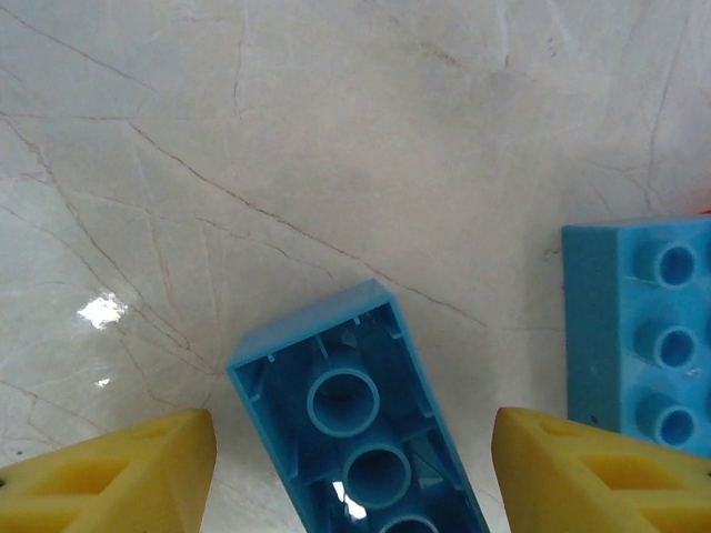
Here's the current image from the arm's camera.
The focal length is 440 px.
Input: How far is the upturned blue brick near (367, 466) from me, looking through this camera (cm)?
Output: Close to 8.7cm.
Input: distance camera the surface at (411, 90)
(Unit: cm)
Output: The camera is 9.6cm from the surface at (411, 90).
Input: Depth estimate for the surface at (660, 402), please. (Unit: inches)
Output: Roughly 3.4in from the viewpoint.
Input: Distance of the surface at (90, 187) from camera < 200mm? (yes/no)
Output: Yes
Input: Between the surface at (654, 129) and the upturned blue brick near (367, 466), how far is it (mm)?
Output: Just about 101mm.
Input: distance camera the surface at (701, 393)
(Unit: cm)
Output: The surface at (701, 393) sits about 8.9cm away.
